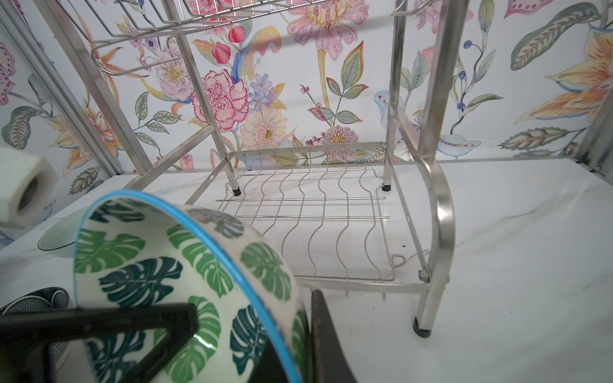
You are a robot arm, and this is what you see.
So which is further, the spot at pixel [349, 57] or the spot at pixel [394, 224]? The spot at pixel [349, 57].
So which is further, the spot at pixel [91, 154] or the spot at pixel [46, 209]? The spot at pixel [91, 154].
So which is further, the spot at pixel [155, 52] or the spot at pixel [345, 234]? The spot at pixel [155, 52].
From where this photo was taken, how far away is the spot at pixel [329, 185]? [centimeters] 44.4 cm.
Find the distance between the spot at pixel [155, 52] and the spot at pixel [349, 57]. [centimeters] 44.5 cm.
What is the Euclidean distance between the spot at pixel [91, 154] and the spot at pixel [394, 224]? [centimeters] 86.9 cm.
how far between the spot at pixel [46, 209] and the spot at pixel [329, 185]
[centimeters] 74.6 cm.
